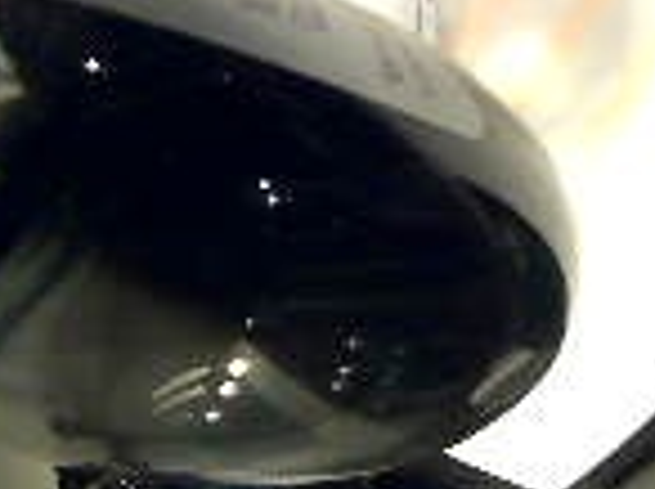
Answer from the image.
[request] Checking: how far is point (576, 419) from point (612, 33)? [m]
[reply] 0.349 m
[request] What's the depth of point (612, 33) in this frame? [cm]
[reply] 16.1 cm
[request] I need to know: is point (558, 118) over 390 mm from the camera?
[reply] No
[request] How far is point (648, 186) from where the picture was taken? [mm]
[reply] 181 mm
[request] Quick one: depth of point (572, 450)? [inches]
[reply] 10.3 in
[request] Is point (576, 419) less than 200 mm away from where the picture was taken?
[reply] No
